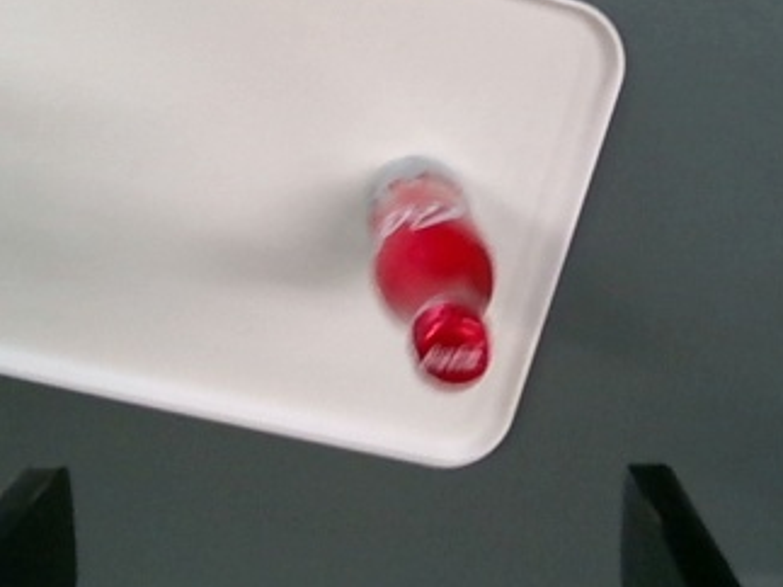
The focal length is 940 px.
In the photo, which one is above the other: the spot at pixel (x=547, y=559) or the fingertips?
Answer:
the fingertips
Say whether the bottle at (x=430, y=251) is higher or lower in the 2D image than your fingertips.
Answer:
higher
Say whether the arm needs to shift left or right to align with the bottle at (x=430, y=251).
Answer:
right
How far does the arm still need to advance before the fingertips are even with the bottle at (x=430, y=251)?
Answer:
24.0cm
